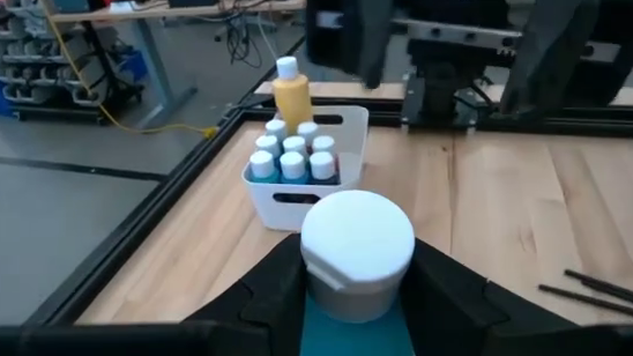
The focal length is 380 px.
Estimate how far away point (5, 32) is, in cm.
242.0
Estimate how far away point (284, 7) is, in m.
1.851
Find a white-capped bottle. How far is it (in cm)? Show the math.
Pixel: (265, 173)
Edge pixels: (264, 151), (264, 183)
Size in pixels = 183 - 151 = 32 px
Real size: about 3.7 cm
Depth = focal length * real size / size in pixels = 380 * 3.7 / 32 = 43.9 cm
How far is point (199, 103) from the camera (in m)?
2.855
